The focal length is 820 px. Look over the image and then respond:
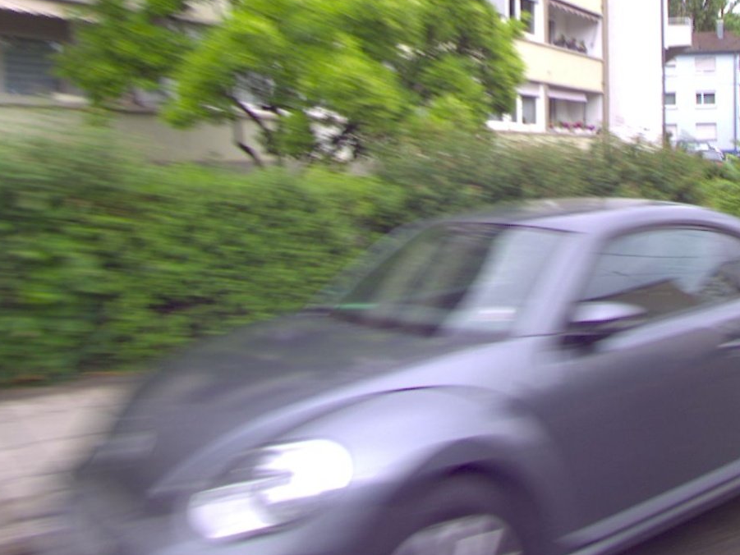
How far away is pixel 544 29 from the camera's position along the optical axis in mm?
25021

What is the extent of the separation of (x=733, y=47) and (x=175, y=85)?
67.3 meters

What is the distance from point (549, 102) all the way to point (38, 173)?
2165 centimetres

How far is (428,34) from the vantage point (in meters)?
11.8

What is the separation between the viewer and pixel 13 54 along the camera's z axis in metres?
14.1

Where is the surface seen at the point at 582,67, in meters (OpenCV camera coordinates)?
(7.41, -7.02, 27.25)

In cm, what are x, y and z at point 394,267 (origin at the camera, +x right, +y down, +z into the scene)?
(13, -5, 392)

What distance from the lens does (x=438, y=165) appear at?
26.6ft

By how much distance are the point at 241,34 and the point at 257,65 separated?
1.43 ft

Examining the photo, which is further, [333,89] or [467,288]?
[333,89]

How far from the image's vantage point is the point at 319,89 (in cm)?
884

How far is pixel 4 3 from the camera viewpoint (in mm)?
12267

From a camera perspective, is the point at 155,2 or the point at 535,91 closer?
the point at 155,2

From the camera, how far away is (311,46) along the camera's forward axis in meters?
9.18

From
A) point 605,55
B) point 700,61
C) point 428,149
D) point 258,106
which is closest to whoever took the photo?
point 428,149

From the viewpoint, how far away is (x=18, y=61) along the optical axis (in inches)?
560

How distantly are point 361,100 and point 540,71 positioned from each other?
17.8 m

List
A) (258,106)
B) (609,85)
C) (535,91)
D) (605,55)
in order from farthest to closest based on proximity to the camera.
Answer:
(609,85)
(605,55)
(535,91)
(258,106)

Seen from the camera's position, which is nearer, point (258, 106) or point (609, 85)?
point (258, 106)

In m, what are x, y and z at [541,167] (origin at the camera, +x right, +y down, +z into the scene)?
(1.82, -1.10, 8.40)

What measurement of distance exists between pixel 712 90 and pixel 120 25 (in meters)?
65.9

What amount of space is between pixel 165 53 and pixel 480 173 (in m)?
4.99

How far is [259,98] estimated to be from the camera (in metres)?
9.75
